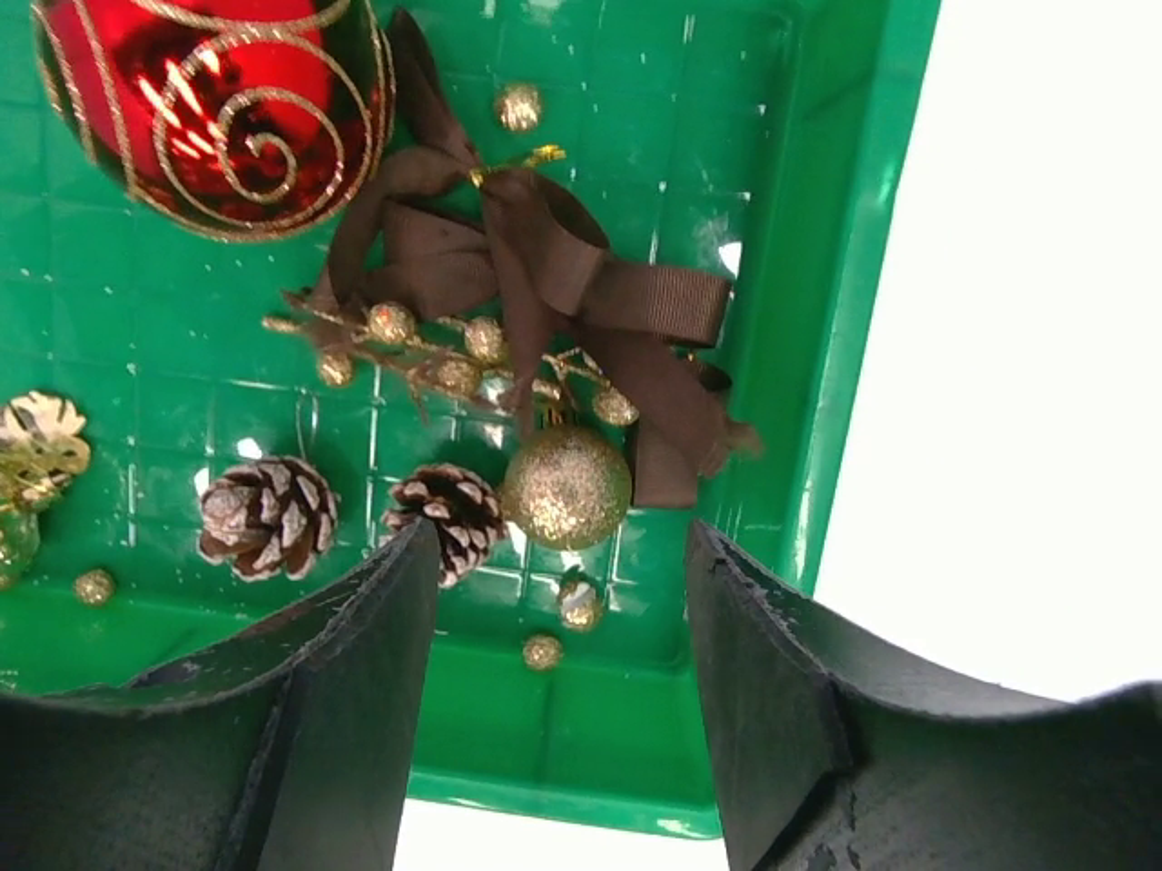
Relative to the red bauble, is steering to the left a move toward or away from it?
toward
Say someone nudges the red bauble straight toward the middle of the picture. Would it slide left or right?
right
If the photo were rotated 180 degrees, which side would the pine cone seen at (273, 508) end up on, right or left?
right
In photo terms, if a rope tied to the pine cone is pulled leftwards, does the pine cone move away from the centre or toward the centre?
away from the centre
